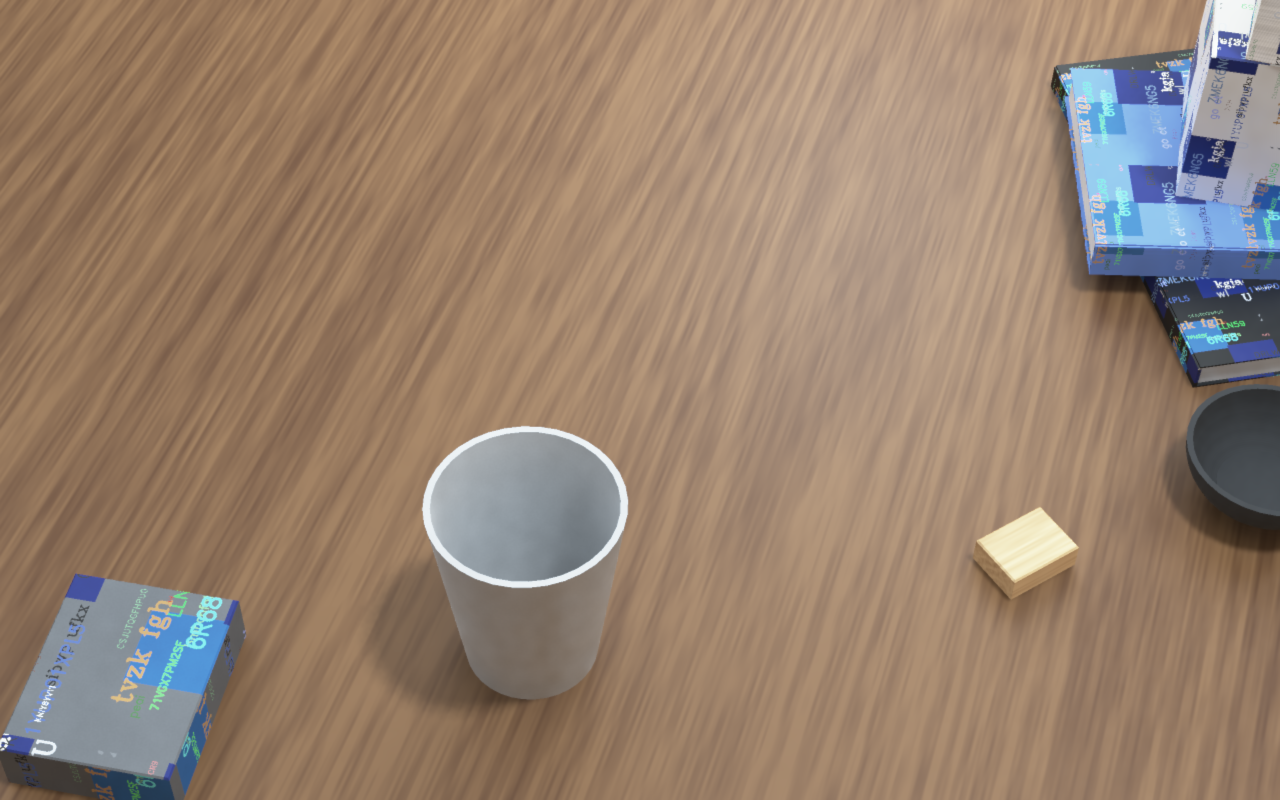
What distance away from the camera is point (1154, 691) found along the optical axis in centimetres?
100.6

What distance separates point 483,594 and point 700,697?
0.130 metres

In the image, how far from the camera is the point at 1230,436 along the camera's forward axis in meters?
1.092

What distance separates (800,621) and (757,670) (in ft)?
0.112

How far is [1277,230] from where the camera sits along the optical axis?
3.766 ft

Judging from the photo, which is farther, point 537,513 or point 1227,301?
point 1227,301

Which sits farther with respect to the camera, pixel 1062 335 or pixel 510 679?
pixel 1062 335

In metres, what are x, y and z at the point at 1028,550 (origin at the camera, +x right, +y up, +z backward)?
(0.181, -0.070, -1.039)

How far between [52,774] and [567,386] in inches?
12.58

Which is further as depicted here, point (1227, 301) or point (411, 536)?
point (1227, 301)

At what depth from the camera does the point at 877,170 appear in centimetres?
122.9

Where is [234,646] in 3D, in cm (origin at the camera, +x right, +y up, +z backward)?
(-18.2, -11.1, -100.5)

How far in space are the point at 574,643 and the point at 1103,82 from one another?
18.55 inches

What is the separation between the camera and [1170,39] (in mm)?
1304

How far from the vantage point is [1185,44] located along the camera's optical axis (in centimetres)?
130.1

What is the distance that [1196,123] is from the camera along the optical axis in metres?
1.125

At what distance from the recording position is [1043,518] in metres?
1.051
